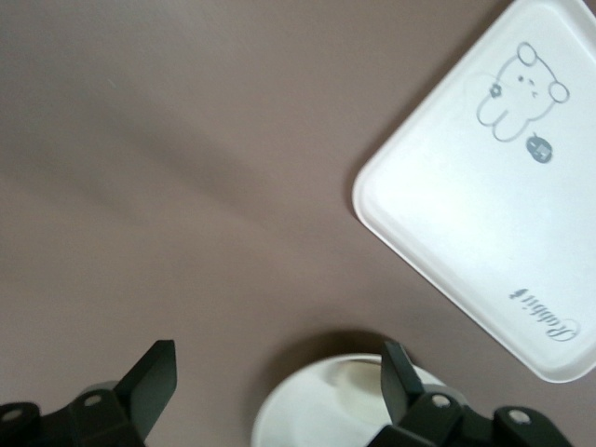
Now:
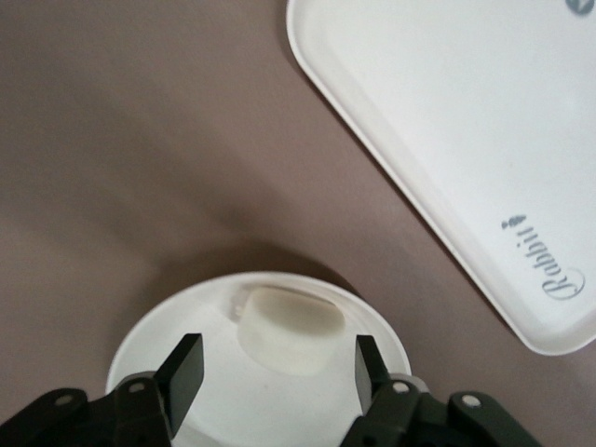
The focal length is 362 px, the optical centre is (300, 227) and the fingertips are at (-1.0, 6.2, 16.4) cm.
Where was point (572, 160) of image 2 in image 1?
[555, 250]
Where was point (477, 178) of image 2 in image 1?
[487, 269]
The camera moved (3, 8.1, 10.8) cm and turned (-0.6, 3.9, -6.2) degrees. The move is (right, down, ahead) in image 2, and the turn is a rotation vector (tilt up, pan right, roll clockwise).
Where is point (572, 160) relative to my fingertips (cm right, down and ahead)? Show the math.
Match in image 1: (555, 250)
Lens distortion: small
Without the rotation = (555, 250) rotated by (0.6, -3.9, 6.2) degrees = (516, 270)
Disparity in y = 270 - 160 = 110 px
Pixels from centre = 270 - 227 = 43 px
Depth = (focal length * move down - pixels from centre * move ahead) / disparity = (362 * 8.1 - 43 * 10.8) / 110 = (2932.2 - 464.4) / 110 = 2467.8 / 110 = 22.4 cm
Right of the camera ~ 17.0 cm
Down from the camera ~ -4.2 cm
Offset = (right, down, depth) - fingertips = (17.0, -4.2, 22.4) - (-1.0, 6.2, 16.4) = (18.0, -10.4, 6.0) cm
If I closed now, would that point be between the fingertips? no
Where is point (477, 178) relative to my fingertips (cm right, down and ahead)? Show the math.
Match in image 1: (487, 269)
Lens distortion: small
Without the rotation = (487, 269) rotated by (0.6, -3.9, 6.2) degrees = (451, 282)
Disparity in y = 282 - 178 = 104 px
Pixels from centre = 282 - 227 = 55 px
Depth = (focal length * move down - pixels from centre * move ahead) / disparity = (362 * 8.1 - 55 * 10.8) / 104 = (2932.2 - 594) / 104 = 2338.2 / 104 = 22.5 cm
Right of the camera = (x - centre x) * depth / focal length = (477 - 300) * 22.5 / 362 = 11.0 cm
Down from the camera = (y - centre y) * depth / focal length = (178 - 227) * 22.5 / 362 = -3.0 cm
Offset = (right, down, depth) - fingertips = (11.0, -3.0, 22.5) - (-1.0, 6.2, 16.4) = (12.0, -9.2, 6.1) cm
If I closed now, would that point be between the fingertips? no
